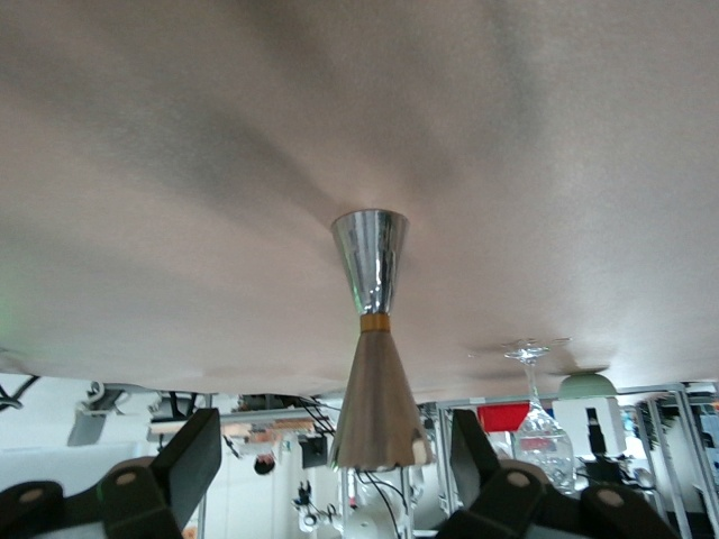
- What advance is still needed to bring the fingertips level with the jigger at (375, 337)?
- Still 38 millimeters.
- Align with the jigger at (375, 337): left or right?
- Right, I think.
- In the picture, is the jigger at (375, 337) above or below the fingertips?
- In the picture, the jigger at (375, 337) is above the fingertips.
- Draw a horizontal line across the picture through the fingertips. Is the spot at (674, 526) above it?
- No.
